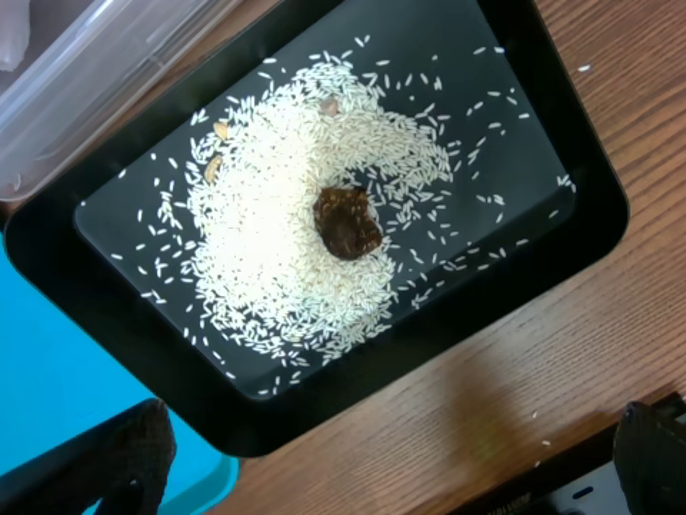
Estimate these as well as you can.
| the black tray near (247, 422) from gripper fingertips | 23.9 cm |
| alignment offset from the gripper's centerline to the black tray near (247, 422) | left: 9.5 cm / down: 15.3 cm |
